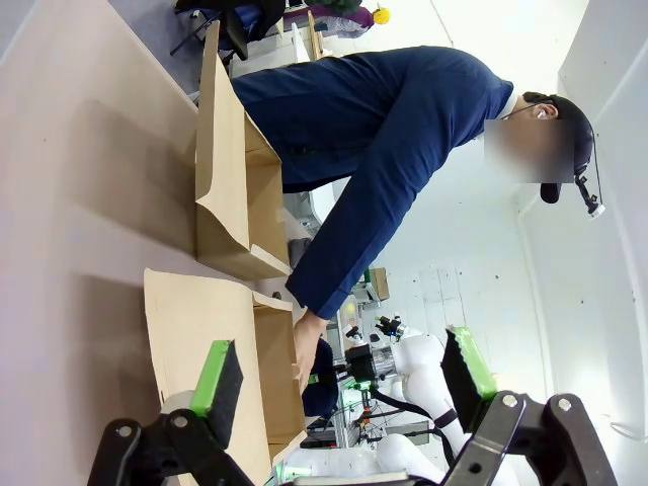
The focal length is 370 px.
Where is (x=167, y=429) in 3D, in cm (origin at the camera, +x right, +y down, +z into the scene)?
(-4.3, 5.0, 8.6)

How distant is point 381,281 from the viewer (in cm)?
309.0

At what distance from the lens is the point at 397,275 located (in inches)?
160.59

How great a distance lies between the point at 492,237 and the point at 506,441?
4.25m

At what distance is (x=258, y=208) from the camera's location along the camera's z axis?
694 mm

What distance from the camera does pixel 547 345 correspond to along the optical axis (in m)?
3.35

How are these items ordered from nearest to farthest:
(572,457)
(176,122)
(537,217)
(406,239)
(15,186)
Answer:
(572,457)
(15,186)
(176,122)
(537,217)
(406,239)

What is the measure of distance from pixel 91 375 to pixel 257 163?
51.6cm

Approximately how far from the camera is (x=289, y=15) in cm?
315.3

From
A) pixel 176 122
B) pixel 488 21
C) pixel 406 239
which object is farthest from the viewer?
pixel 406 239

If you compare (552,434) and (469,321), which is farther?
(469,321)

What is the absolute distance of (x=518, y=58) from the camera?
9.018ft

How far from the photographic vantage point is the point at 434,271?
396.6 cm

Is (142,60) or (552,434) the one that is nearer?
(552,434)

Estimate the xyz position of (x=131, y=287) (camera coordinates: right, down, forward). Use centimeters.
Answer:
(-20.8, 4.2, 35.8)

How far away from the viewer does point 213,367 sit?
113mm

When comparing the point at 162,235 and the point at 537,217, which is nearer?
the point at 162,235

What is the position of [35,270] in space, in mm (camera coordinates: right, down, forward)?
(-237, 18, 236)

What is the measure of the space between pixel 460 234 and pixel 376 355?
3.47 metres

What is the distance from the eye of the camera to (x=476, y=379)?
106mm

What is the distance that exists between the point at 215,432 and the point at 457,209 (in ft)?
14.22

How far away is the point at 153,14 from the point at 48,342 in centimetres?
221.9

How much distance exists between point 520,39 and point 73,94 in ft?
11.46
